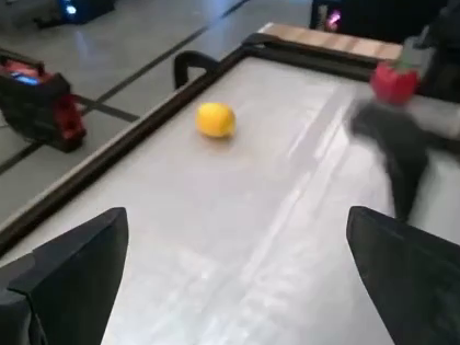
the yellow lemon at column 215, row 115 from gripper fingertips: 17 inches
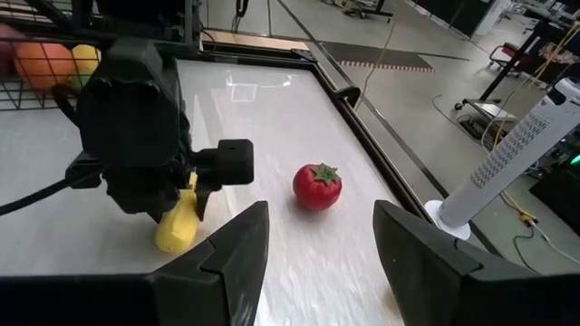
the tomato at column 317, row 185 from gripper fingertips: 12 inches
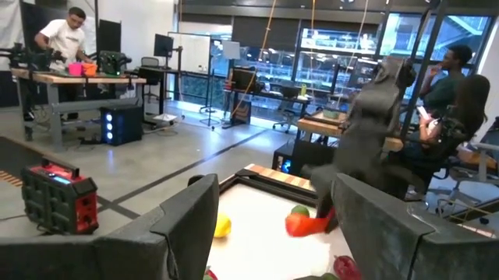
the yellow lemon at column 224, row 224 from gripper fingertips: 18 inches
